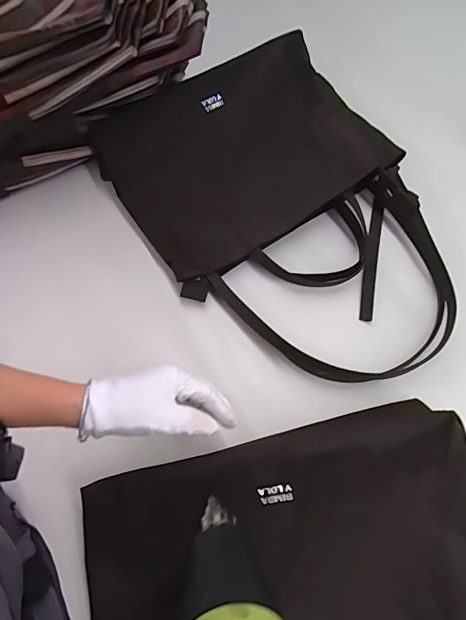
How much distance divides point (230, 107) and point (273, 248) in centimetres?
24.4

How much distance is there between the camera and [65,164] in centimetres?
59.2

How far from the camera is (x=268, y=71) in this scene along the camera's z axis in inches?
23.75

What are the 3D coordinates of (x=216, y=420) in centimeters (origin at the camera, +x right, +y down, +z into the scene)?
(-1.6, 10.8, 38.4)

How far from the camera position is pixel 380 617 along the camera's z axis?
0.36 m

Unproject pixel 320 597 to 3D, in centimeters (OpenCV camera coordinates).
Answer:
(8.2, 26.8, 37.0)

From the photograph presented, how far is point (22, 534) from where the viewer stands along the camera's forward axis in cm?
38.1

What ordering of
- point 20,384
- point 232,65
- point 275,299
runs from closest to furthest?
point 20,384 < point 275,299 < point 232,65

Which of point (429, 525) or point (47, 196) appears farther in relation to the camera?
point (47, 196)

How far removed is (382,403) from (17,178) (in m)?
0.59

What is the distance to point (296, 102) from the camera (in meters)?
0.61

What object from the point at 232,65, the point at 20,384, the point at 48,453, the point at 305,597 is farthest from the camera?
the point at 232,65

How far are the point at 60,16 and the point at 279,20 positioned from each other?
0.84 m

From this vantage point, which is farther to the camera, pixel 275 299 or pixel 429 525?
pixel 275 299

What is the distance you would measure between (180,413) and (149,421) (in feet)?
0.10

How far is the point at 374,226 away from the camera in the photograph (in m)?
0.57

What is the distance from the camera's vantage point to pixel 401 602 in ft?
1.17

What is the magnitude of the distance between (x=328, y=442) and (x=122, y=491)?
0.21 meters

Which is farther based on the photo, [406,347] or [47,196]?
[47,196]

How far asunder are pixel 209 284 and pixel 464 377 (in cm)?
34.9

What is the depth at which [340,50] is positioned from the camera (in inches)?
36.14

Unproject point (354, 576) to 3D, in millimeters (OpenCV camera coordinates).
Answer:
(115, 250, 374)

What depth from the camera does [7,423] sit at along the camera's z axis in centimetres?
34.3
